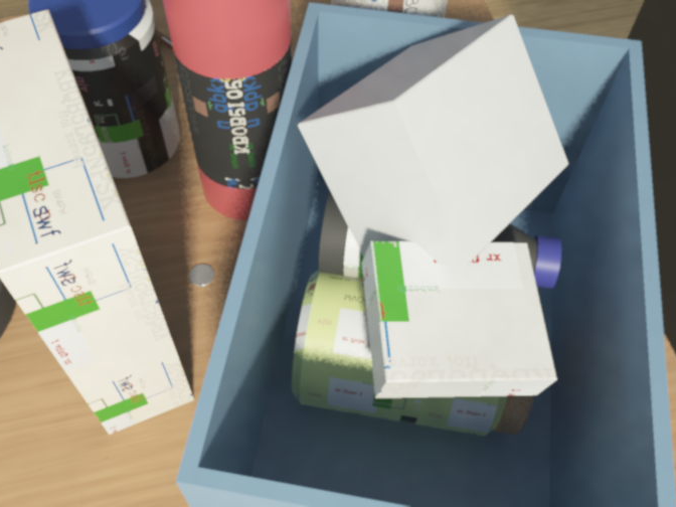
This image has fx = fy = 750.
How far away from the viewer does the spot at pixel (413, 414) sit? Reply in plain English.
Answer:
Maybe 0.445 m.
Determine the distance from the box at pixel (455, 323) to the spot at pixel (413, 414). Reply in plain English.
Answer:
Around 0.093 m.
what's the gap in depth from the coin at pixel (201, 276) to the spot at pixel (19, 5)
Reply in plain English.
Answer:
The spot at pixel (19, 5) sits 1.466 m further back.
Tell me the distance from the viewpoint to the box at pixel (455, 323). Reply in plain English.
Answer:
0.376 m.
Please report the distance between the lens and the spot at pixel (552, 344). Reply in plain English.
Answer:
Its depth is about 0.523 m.
